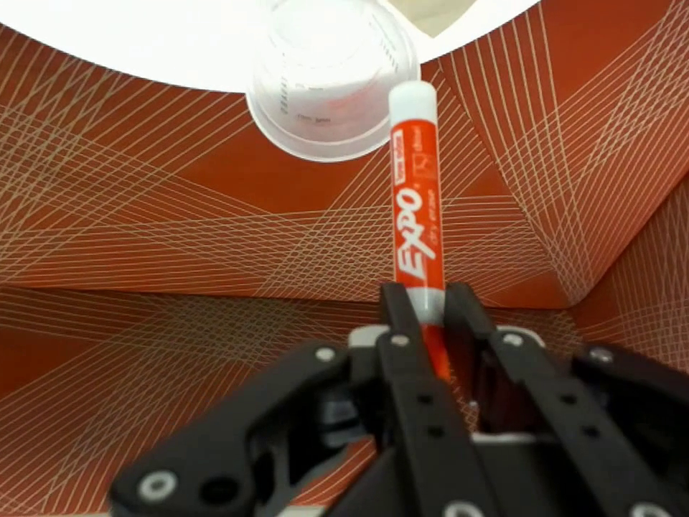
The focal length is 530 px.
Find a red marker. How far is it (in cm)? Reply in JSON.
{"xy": [412, 98], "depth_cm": 18.1}
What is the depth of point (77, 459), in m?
0.768
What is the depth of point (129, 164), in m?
0.724
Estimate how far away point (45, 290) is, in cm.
88.1
